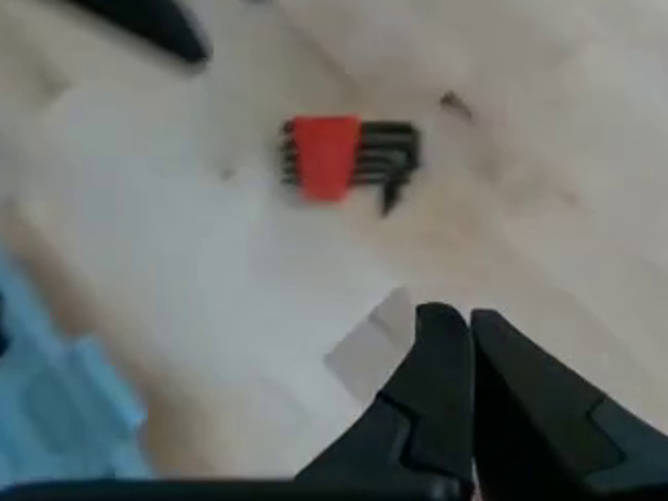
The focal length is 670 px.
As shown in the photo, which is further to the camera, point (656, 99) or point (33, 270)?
point (33, 270)

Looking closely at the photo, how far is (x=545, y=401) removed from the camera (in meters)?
0.071

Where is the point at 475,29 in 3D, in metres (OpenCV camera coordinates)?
(0.063, -0.097, 0.286)

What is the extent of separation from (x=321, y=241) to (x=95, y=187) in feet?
0.357

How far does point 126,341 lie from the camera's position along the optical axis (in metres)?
0.291

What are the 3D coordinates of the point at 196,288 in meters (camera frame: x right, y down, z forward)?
(-0.057, 0.016, 0.289)

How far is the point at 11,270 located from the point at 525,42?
236mm

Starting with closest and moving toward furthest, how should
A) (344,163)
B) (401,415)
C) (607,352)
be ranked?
(401,415) → (607,352) → (344,163)

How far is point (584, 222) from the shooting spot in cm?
25.6

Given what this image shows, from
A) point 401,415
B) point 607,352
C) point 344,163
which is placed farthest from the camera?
point 344,163

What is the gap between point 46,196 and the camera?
1.040 feet

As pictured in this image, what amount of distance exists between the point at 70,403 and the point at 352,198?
0.136 meters

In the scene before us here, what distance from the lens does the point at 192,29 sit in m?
0.202

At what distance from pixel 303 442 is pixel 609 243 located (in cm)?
14.3

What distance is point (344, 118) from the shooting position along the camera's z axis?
0.284 meters

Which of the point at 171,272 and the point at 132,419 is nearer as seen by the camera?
the point at 132,419

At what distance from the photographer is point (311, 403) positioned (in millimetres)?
266

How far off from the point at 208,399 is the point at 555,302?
0.471 ft

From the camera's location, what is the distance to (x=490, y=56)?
0.282 metres

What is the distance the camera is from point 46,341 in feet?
0.919

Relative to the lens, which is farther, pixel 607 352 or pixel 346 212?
pixel 346 212

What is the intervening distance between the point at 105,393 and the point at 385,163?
0.139 m

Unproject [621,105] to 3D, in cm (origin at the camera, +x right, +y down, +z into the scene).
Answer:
(11.9, -6.0, 26.3)
